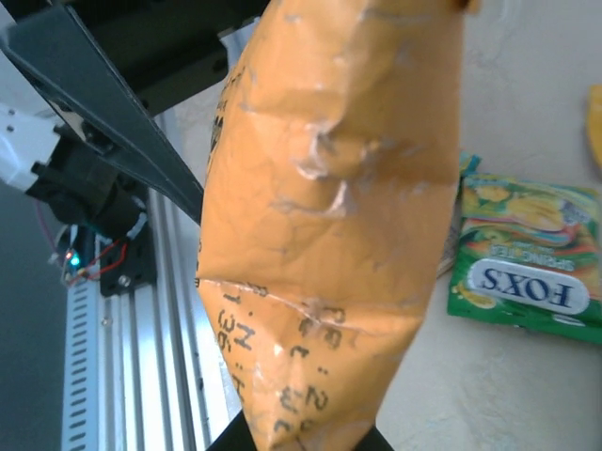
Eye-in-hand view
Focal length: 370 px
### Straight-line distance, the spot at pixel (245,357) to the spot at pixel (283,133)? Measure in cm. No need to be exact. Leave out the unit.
4

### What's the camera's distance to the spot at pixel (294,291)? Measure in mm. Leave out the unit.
69

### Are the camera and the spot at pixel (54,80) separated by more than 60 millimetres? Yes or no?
yes

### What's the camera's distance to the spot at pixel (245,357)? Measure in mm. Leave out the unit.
70

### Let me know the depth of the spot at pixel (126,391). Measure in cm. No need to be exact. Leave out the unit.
39

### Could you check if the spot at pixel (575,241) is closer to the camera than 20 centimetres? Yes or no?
no

